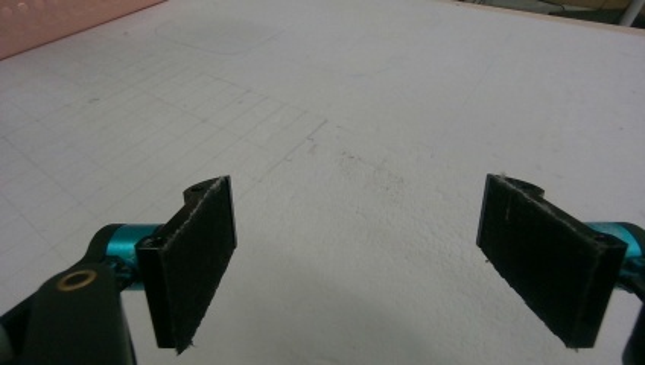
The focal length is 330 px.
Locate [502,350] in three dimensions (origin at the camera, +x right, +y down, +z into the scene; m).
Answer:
(0.070, 0.066, 0.128)

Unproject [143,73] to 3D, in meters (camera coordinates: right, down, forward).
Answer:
(-0.164, -0.100, 0.303)

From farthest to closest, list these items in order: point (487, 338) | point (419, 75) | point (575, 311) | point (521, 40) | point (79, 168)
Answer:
point (521, 40), point (419, 75), point (79, 168), point (487, 338), point (575, 311)

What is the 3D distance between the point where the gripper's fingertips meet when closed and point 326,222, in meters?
0.064

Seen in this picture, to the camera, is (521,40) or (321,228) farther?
(521,40)

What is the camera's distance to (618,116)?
223 mm

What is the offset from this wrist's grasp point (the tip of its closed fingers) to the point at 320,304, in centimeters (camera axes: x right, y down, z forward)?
(-1.0, 4.7, 3.2)

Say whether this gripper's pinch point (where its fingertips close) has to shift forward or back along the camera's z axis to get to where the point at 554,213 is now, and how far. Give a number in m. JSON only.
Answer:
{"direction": "back", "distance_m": 0.042}

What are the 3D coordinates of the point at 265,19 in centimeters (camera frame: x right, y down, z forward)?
(-6.5, -18.8, 38.0)

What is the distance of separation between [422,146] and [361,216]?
0.069m

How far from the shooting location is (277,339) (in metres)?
0.135

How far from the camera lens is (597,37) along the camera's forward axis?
1.001 feet

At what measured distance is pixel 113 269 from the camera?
0.062 metres

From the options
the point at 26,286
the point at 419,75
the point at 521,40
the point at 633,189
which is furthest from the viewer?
the point at 521,40

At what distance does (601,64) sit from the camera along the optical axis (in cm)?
27.1

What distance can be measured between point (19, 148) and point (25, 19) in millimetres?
199

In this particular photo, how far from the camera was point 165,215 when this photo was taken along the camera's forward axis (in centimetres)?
18.4

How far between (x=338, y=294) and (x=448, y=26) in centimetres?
30.9

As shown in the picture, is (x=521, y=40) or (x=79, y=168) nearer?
(x=79, y=168)

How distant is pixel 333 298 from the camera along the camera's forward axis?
145 millimetres

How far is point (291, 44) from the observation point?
326 mm

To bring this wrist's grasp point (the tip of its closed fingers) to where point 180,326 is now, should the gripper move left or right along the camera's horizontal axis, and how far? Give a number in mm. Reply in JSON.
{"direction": "left", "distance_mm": 38}

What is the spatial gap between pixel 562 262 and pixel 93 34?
0.478 meters

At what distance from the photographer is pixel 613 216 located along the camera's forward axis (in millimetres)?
167

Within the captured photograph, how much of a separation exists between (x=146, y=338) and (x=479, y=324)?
0.139 metres

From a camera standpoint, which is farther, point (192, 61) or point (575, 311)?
point (192, 61)
